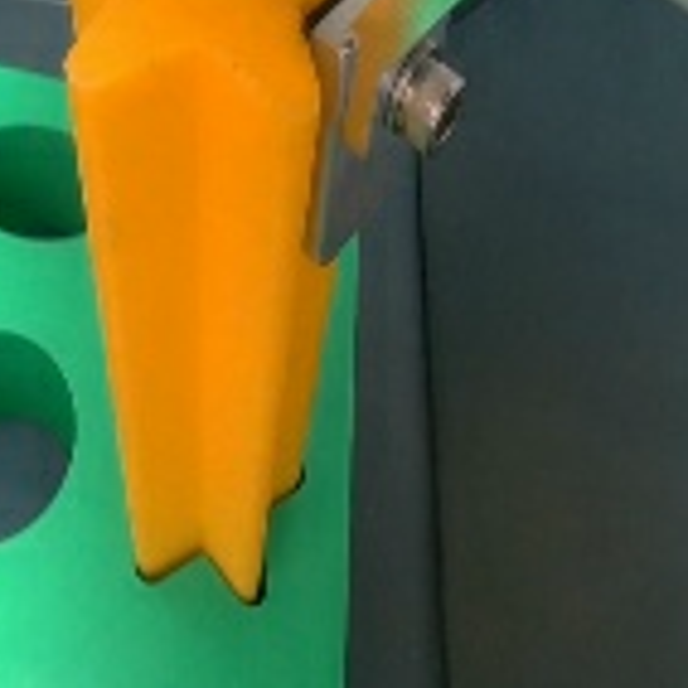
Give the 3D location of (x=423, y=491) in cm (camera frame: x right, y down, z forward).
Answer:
(2.9, 4.2, 30.2)

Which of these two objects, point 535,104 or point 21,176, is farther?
point 535,104

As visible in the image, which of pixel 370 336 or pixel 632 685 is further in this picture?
pixel 370 336

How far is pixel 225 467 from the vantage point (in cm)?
17.5

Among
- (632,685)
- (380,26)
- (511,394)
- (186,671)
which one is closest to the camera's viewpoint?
(380,26)

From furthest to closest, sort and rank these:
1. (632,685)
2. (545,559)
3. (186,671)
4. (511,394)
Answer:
1. (511,394)
2. (545,559)
3. (632,685)
4. (186,671)

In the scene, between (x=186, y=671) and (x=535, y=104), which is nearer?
(x=186, y=671)

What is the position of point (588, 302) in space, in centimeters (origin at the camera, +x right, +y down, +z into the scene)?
(8.6, -1.2, 28.7)

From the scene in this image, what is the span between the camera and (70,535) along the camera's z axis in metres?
0.21

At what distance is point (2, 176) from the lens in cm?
27.1

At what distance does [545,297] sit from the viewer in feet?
0.98

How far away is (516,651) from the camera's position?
26.2cm

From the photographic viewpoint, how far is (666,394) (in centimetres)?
26.1

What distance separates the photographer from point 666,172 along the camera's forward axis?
285 mm

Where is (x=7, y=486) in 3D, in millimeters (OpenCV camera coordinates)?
(-118, 38, 254)

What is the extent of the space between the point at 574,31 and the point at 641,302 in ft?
0.34

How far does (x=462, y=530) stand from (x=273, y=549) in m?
0.09

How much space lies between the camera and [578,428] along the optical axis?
27.4 centimetres

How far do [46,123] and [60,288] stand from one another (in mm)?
54

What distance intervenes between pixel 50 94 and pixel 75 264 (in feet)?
0.19

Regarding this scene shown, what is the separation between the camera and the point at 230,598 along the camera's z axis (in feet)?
0.72

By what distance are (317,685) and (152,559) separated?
2.08 inches

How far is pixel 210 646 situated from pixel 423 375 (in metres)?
0.14
